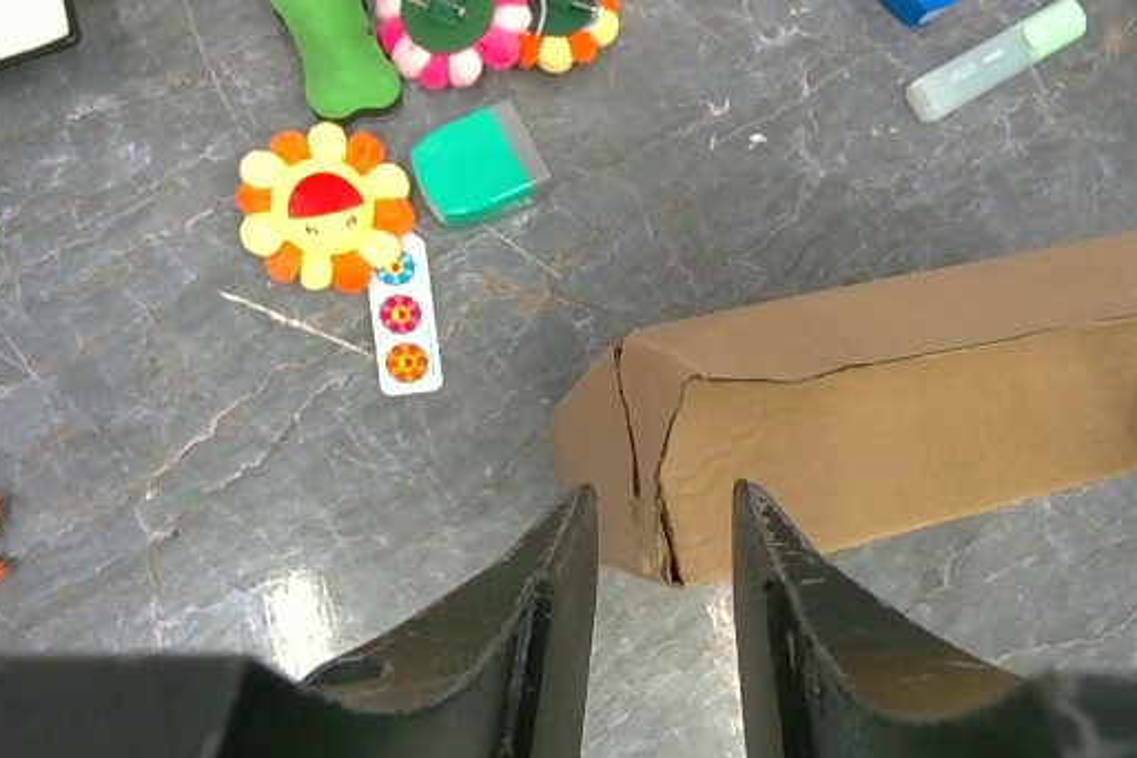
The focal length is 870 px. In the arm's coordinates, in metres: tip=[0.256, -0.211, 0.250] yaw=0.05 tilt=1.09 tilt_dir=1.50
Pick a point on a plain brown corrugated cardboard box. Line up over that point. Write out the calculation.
Plain brown corrugated cardboard box: at (905, 402)
Where the gripper would land: (548, 540)
Gap right in the picture ≈ 0.077 m
Gap up in the picture ≈ 0.031 m
Picture right, in the arm's axes = (cos(yaw), sin(yaw)) = (cos(0.05), sin(0.05)) = (0.999, 0.050)
Picture up, in the arm's axes = (-sin(yaw), cos(yaw)) = (-0.050, 0.999)
Move = gap right × picture right + gap up × picture up = 0.077 × (0.999, 0.050) + 0.031 × (-0.050, 0.999) = (0.075, 0.035) m
Target = tip + move = (0.256, -0.211) + (0.075, 0.035) = (0.331, -0.176) m
Length of the move = √(0.075² + 0.035²) = 0.083 m
Lined up before moving (within 0.02 m)? 0.083 ≥ 0.02, so no
